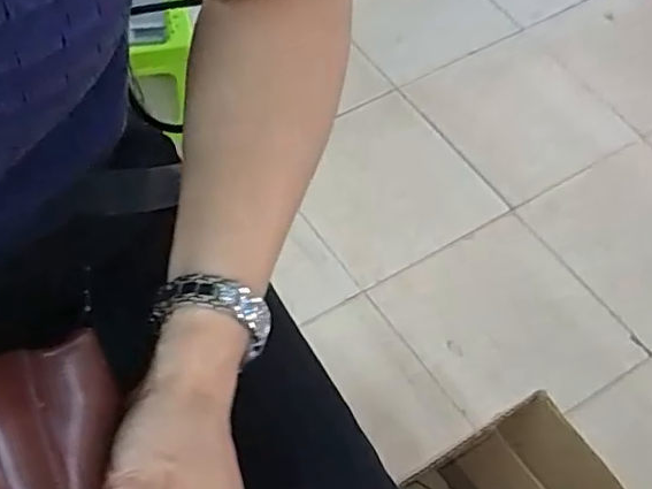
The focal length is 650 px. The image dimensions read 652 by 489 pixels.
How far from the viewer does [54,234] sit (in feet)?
1.08

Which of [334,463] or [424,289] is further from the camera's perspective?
[424,289]

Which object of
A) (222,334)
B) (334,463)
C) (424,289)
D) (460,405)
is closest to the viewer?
(222,334)

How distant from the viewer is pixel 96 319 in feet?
1.10

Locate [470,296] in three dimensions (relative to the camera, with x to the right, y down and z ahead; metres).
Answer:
(0.277, 0.117, 1.391)

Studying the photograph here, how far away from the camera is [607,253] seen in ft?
5.14

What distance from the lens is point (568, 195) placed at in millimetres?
1638

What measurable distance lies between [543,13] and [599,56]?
7.03 inches

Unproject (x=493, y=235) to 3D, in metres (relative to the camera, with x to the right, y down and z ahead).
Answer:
(0.338, -0.003, 1.504)

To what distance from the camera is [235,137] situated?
0.30m

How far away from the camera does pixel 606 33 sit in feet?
6.33

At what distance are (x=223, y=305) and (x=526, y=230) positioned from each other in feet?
4.45

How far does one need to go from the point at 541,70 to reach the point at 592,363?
2.613ft

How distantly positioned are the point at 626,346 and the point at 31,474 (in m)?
1.40

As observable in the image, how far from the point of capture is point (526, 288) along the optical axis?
1.45 meters

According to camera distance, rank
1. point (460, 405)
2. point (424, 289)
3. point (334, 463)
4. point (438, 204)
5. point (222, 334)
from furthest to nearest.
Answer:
point (438, 204) > point (424, 289) > point (460, 405) > point (334, 463) > point (222, 334)

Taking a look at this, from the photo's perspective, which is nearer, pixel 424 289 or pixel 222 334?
pixel 222 334

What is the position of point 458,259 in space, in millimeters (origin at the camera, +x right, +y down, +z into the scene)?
(256, 45, 1429)

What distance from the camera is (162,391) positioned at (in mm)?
232

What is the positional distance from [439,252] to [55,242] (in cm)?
114.8

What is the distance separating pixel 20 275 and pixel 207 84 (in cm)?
13.7

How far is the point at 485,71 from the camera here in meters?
1.80
